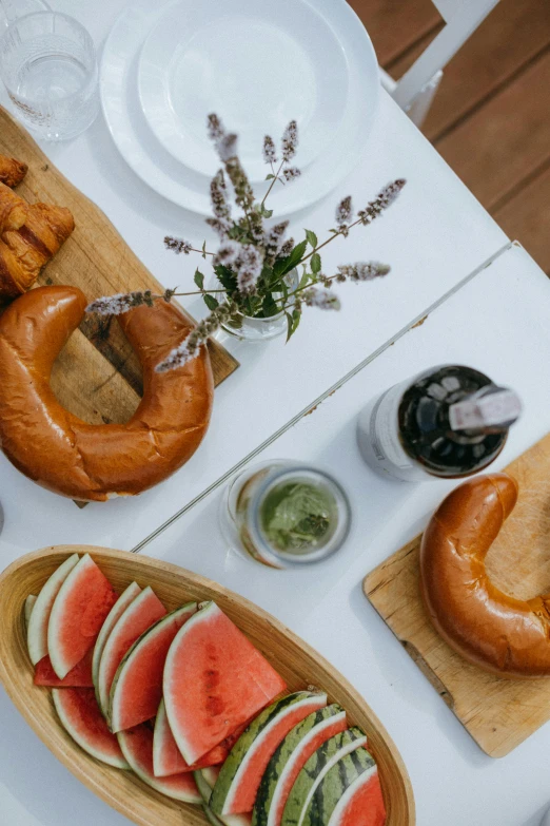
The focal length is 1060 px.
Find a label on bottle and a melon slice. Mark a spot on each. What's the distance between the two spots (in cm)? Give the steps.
Label on bottle: at (387, 437), depth ≈ 88.3 cm
Melon slice: at (214, 683), depth ≈ 91.2 cm
Offset across the image ≈ 25.7 cm
Depth offset = 91.2 − 88.3 = 2.9 cm
Distance = √(offset across the image² + depth offset²) = √(25.7² + 2.9²) = 25.9 cm
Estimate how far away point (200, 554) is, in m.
0.97
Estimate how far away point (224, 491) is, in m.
0.97
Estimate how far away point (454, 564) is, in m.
0.93
